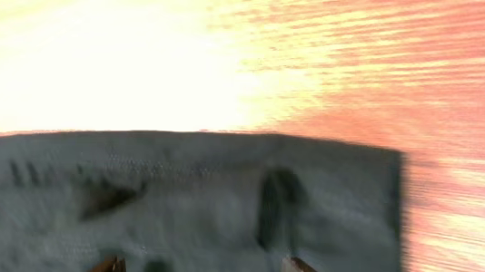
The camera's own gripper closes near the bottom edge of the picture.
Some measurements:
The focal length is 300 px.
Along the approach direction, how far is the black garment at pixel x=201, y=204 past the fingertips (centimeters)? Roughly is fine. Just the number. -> 8
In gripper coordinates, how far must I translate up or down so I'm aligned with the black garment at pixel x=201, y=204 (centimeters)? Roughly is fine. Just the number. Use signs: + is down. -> 3
